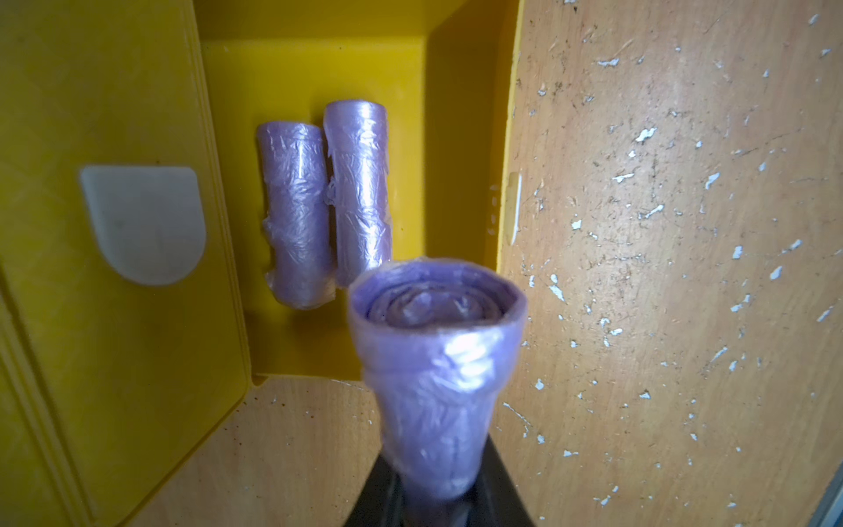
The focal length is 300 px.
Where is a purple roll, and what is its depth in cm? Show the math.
Location: (300, 280)
Endpoints: (267, 217), (328, 213)
Size in pixels = sqrt((328 - 267)**2 + (217 - 213)**2) = 61 px
True size ~ 3.5 cm
Depth = focal length * true size / size in pixels = 300 * 3.5 / 61 = 17.2 cm
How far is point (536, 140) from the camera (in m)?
0.19
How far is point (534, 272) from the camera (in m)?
0.21
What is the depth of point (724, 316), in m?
0.21
